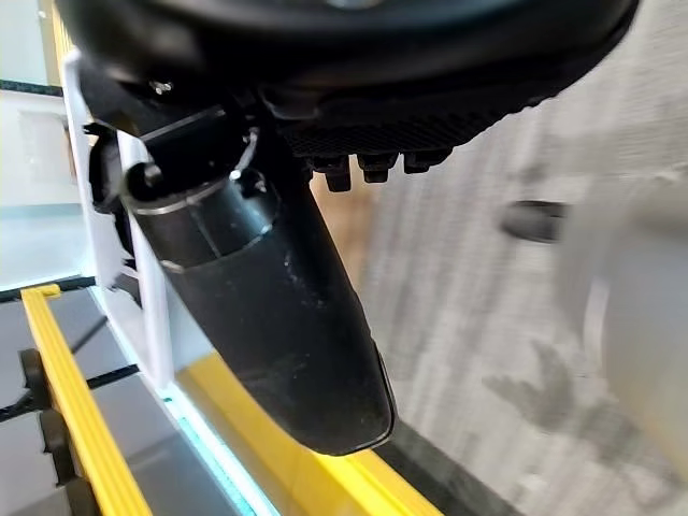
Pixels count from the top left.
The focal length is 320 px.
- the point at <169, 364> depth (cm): 59.9
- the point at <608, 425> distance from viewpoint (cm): 54.8
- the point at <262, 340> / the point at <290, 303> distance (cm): 1.1
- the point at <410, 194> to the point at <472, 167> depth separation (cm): 9.8
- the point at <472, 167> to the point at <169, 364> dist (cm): 68.8
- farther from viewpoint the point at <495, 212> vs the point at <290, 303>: point at <495, 212>
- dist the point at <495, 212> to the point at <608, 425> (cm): 41.2
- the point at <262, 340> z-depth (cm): 7.2
